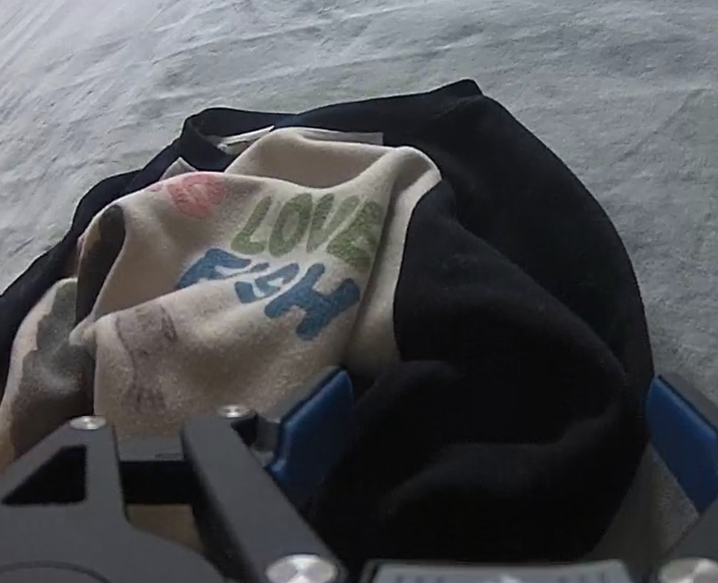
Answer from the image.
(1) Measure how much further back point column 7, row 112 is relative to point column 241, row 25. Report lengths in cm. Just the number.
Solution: 10.0
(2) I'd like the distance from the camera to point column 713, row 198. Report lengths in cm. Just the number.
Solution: 23.3
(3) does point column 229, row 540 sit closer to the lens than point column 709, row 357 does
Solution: Yes.
